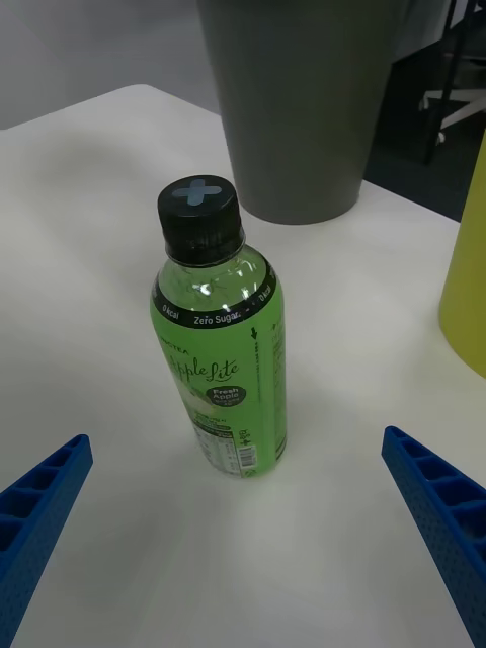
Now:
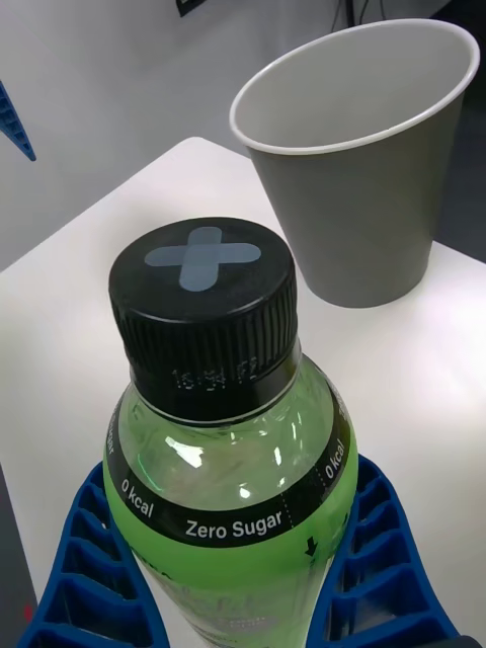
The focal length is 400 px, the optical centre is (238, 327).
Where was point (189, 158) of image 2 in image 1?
[134, 98]
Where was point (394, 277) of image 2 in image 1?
[328, 188]
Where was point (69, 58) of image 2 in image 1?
out of view
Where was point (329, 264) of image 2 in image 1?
[268, 161]
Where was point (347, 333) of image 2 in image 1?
[277, 243]
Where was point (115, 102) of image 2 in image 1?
[61, 61]
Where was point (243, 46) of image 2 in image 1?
[201, 45]
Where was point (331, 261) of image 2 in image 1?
[270, 155]
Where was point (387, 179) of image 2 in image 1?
[337, 43]
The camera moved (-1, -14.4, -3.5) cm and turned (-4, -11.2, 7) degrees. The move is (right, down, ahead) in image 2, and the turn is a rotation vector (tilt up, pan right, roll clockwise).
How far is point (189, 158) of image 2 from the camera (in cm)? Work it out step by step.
Match in image 1: (134, 98)
Lens distortion: small
Without the rotation = (134, 98) rotated by (4, 11.2, -7) degrees = (183, 79)
Disparity in y = 79 - 158 = -79 px
Pixels from centre = 79 - 327 = -248 px
Depth = (focal length * move down - pixels from centre * move ahead) / disparity = (400 * (-14.4) - (-248) * (-3.5)) / (-79) = (-5760 - 868) / (-79) = -6628 / (-79) = 83.9 cm
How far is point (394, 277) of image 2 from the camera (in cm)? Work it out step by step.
Match in image 1: (328, 188)
Lens distortion: small
Without the rotation = (328, 188) rotated by (4, 11.2, -7) degrees = (397, 130)
Disparity in y = 130 - 277 = -147 px
Pixels from centre = 130 - 327 = -197 px
Depth = (focal length * move down - pixels from centre * move ahead) / disparity = (400 * (-14.4) - (-197) * (-3.5)) / (-147) = (-5760 - 689.5) / (-147) = -6449.5 / (-147) = 43.9 cm
